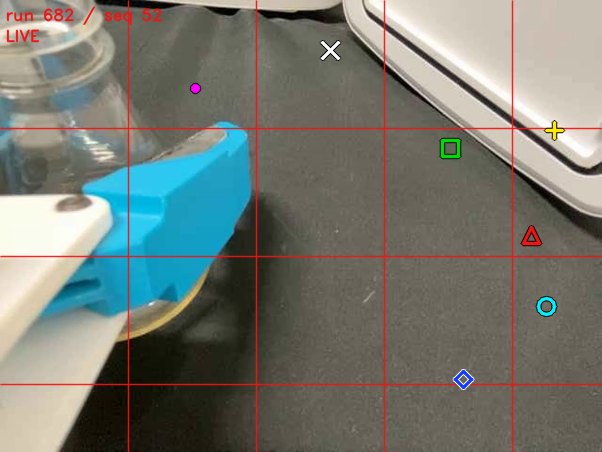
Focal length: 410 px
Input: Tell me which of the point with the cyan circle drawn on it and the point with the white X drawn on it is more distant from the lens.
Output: the point with the white X drawn on it
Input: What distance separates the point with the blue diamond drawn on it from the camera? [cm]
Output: 18.0 cm
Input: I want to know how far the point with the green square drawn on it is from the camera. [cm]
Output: 27.2 cm
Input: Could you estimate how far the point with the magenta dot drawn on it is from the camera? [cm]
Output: 28.0 cm
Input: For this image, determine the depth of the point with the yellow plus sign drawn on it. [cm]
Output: 23.2 cm
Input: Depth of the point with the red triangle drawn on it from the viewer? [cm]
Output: 23.5 cm
